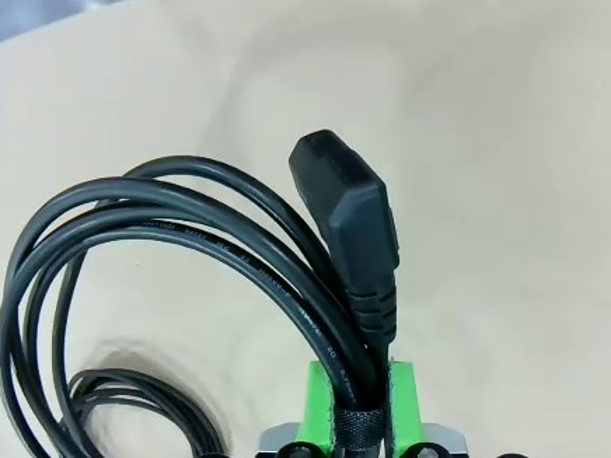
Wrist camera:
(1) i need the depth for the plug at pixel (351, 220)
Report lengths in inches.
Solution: 4.6 inches
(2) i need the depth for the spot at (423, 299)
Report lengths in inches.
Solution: 11.5 inches
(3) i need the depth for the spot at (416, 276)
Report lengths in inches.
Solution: 11.4 inches
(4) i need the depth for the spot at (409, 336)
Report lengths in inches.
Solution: 11.7 inches
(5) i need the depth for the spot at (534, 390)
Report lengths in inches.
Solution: 11.3 inches
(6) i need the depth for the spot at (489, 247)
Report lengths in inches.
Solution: 11.0 inches
